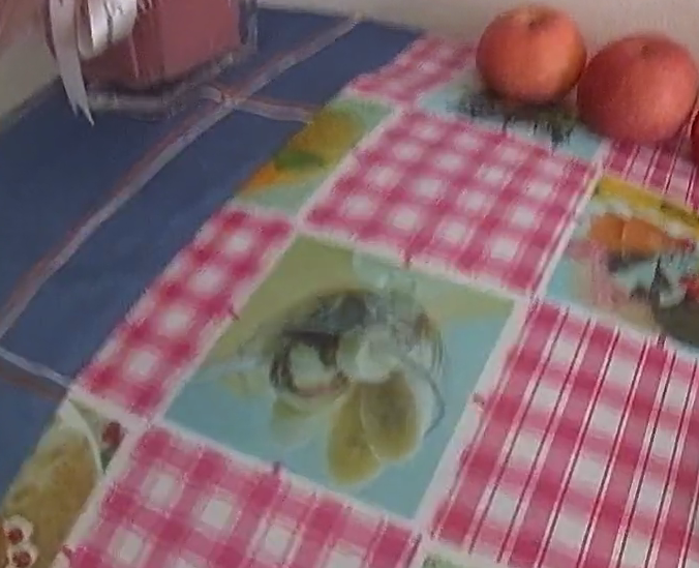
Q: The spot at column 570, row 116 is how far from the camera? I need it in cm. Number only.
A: 41
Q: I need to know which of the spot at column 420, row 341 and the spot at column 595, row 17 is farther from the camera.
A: spot at column 595, row 17
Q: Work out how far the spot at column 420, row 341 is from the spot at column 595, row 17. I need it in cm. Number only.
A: 31
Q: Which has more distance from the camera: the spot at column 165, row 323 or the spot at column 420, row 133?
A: spot at column 420, row 133
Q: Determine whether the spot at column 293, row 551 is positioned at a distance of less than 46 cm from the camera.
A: Yes
